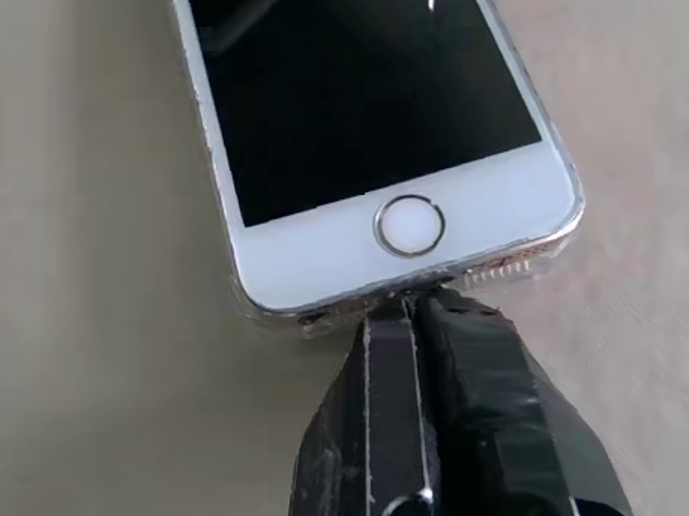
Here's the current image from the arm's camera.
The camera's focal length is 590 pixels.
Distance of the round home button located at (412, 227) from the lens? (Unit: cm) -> 9.5
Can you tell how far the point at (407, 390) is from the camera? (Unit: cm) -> 6.7
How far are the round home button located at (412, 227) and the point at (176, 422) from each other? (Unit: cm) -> 5.2
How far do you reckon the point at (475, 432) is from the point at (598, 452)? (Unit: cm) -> 1.3
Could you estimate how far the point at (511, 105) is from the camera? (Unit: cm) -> 10.0
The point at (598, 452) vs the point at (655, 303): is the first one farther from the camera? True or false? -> False.
